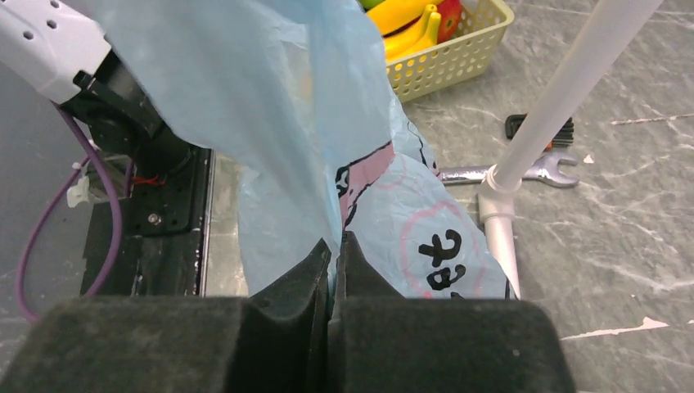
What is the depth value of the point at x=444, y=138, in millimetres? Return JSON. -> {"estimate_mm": 425}
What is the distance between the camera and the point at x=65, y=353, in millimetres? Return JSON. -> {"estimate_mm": 30}
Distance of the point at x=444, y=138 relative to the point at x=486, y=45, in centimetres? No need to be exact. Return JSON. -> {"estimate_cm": 12}
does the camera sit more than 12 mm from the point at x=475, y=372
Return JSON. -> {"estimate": true}
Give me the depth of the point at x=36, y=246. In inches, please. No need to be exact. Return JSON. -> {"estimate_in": 15}
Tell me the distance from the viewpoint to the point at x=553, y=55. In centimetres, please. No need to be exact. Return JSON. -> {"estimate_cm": 48}
